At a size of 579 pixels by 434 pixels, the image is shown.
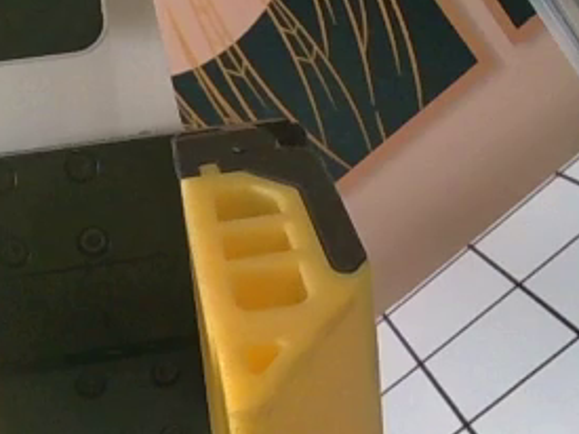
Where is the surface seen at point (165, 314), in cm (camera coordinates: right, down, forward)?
(-2.6, 2.1, 17.2)

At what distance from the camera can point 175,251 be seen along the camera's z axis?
169 mm

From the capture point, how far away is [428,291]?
2.497 ft

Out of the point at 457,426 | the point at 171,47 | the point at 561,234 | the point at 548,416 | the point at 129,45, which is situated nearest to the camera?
the point at 129,45

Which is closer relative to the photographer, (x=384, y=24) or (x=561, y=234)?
(x=561, y=234)

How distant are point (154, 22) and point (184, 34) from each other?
0.598 metres

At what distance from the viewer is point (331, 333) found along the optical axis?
4.42 inches

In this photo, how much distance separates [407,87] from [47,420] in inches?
26.12

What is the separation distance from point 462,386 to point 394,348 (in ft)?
0.357

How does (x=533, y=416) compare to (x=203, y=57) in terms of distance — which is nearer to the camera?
(x=533, y=416)

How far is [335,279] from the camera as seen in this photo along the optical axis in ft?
0.401

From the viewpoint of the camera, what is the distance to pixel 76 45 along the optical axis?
6.26 inches

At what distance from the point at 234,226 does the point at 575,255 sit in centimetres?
57.3

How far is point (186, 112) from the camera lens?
76.3 cm

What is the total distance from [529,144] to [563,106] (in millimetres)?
46

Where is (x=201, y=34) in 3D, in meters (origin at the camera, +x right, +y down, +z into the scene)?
(-0.079, -0.160, 0.748)

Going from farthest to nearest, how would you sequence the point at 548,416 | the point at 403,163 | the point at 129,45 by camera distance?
the point at 403,163, the point at 548,416, the point at 129,45

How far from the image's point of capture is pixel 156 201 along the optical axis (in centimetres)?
16.6

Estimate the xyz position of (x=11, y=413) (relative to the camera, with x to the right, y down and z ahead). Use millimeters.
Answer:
(-58, 41, 168)

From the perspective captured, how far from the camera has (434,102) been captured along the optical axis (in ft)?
2.631

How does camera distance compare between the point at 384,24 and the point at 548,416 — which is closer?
the point at 548,416

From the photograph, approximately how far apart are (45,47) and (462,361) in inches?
21.44

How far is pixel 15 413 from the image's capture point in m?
0.168
